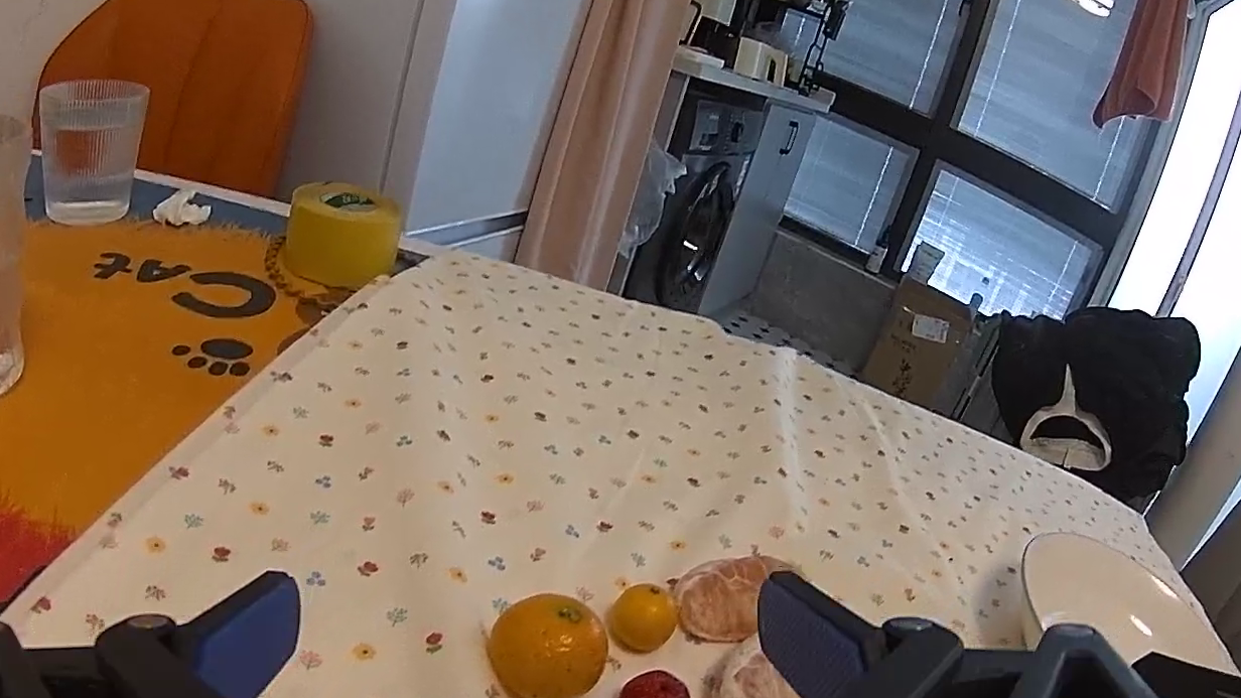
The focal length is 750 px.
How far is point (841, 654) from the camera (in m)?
0.10
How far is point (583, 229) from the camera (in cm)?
130.2
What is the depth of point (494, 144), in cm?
108.6
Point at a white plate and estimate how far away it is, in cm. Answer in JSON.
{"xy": [1080, 581], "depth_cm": 36.0}
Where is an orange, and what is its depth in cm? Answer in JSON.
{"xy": [548, 641], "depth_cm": 23.4}
